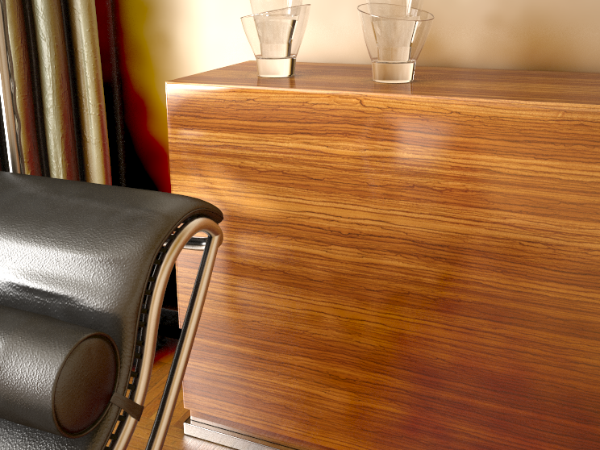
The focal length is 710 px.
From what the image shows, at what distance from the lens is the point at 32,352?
33.1 inches

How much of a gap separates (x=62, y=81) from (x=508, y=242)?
117 centimetres

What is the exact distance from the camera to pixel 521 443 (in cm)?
146

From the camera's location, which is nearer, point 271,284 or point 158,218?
point 158,218

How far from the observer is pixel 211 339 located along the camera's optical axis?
1681mm

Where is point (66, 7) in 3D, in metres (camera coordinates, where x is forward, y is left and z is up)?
(1.82, 0.62, 0.57)

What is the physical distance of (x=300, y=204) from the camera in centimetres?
148

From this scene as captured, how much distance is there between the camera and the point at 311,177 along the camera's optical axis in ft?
4.75

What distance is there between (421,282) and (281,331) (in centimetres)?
35

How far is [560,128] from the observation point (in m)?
1.24

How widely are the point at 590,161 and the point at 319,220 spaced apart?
522 millimetres

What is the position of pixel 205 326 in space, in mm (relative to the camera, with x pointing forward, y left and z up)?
(1677, 223, -237)

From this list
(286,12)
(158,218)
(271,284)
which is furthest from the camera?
(271,284)

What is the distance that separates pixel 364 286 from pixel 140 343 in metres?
0.62

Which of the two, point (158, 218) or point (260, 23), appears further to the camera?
point (260, 23)

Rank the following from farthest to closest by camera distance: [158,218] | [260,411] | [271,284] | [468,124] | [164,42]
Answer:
[164,42], [260,411], [271,284], [468,124], [158,218]

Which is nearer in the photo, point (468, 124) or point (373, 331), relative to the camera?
point (468, 124)

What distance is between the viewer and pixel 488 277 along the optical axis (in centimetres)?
137

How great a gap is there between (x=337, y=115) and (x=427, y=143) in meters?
0.18

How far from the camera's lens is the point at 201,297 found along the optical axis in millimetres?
1085

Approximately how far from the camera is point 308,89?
1.39 m

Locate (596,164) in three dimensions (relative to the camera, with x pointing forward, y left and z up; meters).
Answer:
(1.24, -0.50, 0.10)

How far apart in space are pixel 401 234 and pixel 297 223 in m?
0.22
